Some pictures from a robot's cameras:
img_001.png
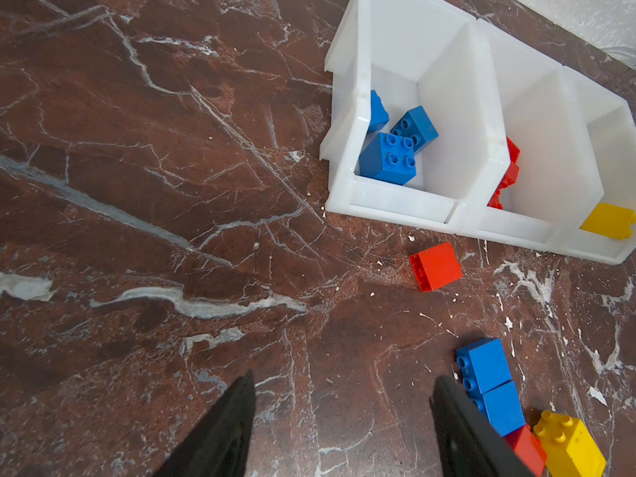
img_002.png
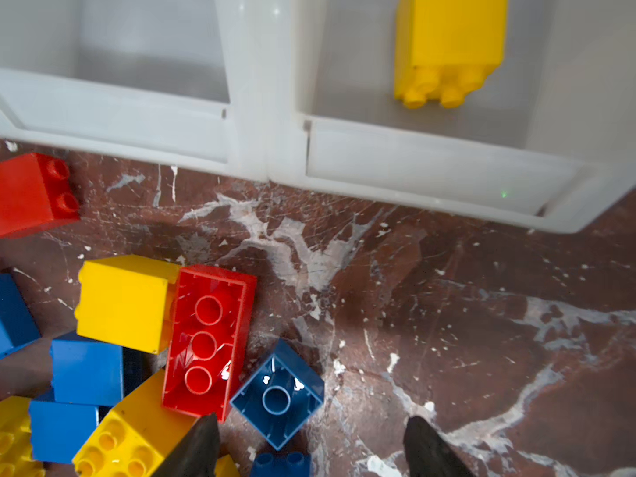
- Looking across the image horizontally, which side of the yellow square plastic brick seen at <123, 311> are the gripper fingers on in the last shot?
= right
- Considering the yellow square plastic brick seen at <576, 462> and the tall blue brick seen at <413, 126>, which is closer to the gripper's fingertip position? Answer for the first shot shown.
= tall blue brick
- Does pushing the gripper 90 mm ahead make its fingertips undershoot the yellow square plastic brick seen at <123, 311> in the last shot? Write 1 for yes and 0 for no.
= 0
